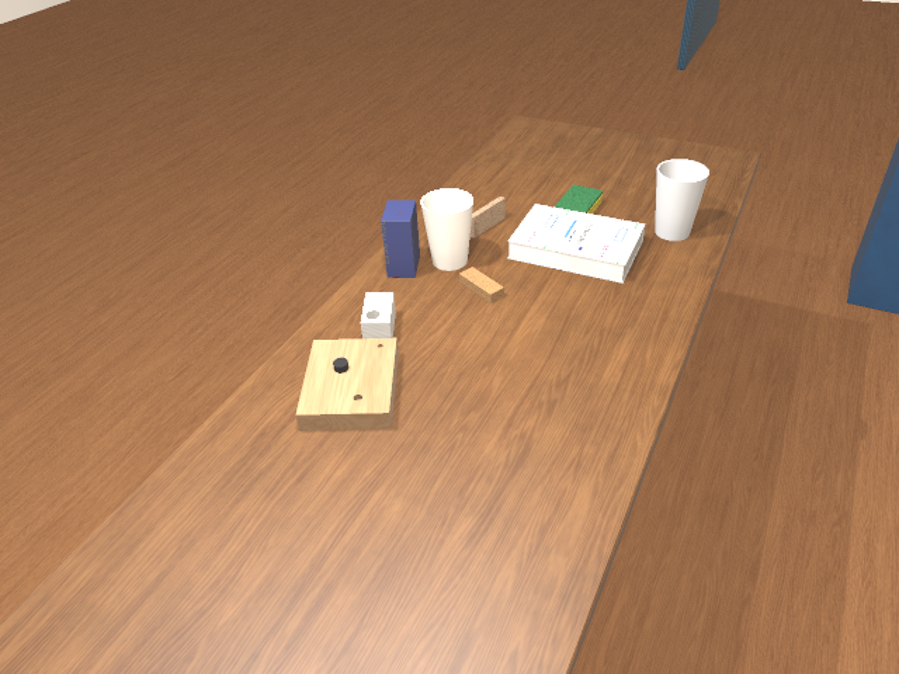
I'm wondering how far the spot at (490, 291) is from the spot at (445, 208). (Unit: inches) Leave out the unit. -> 7
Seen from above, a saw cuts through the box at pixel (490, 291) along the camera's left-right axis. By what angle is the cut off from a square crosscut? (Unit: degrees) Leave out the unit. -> 37
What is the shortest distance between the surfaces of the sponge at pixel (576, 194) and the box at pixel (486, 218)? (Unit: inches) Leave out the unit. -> 3
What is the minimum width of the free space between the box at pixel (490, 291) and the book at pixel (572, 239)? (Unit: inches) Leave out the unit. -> 3
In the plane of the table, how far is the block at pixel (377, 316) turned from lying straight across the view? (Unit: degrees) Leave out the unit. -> 89
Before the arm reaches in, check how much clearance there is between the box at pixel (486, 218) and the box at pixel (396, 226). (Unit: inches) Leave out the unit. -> 4
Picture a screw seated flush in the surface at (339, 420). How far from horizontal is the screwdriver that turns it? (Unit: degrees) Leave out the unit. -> 2
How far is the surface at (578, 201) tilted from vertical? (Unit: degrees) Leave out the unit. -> 90
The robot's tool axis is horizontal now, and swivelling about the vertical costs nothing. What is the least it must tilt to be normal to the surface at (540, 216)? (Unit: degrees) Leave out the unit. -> 90
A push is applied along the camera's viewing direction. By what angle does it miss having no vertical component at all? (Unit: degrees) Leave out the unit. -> 39
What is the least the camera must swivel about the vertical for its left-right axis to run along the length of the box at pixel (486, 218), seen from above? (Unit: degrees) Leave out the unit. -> 49
